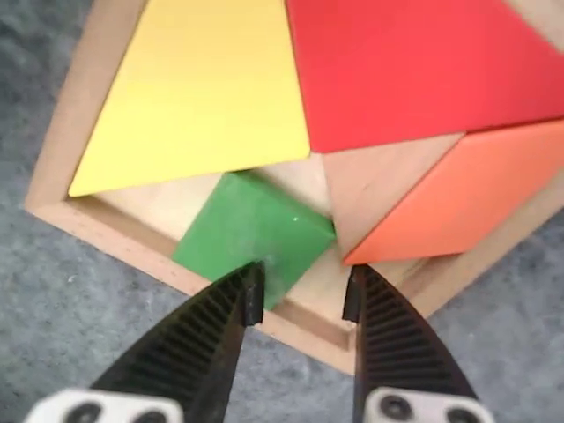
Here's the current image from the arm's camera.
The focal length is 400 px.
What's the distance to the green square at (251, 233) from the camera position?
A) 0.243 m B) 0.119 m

B)

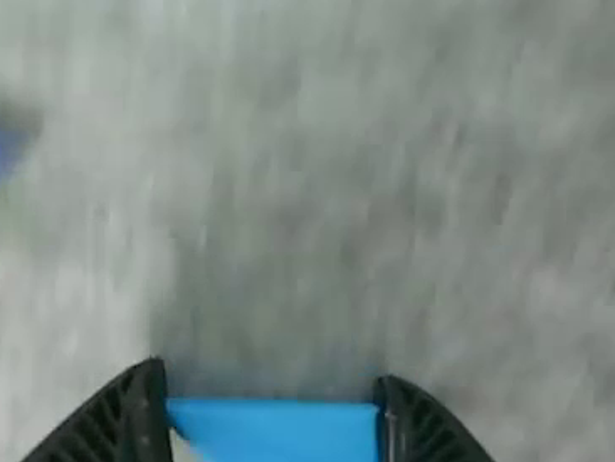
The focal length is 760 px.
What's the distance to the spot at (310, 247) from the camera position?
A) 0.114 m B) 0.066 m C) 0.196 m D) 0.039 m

A)

